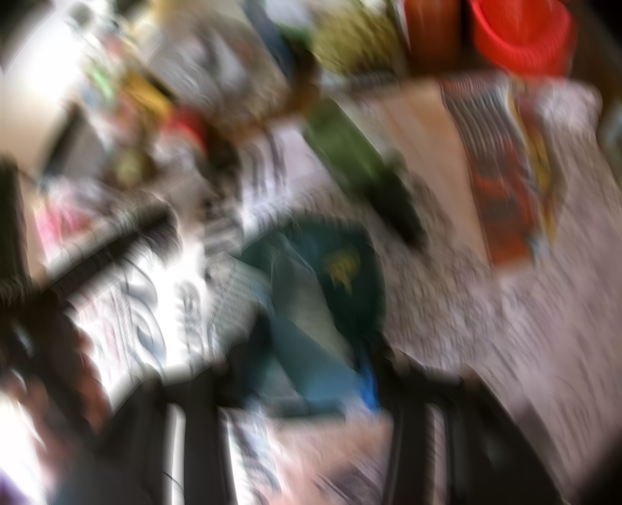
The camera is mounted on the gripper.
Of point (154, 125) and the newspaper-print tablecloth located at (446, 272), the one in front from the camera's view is the newspaper-print tablecloth located at (446, 272).
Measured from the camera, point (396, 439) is 44 millimetres away.
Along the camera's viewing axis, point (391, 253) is 127 millimetres out.
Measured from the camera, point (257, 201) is 167 millimetres away.
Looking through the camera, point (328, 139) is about 118 millimetres away.
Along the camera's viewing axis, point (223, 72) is 144 millimetres out.
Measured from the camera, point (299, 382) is 88 millimetres away.
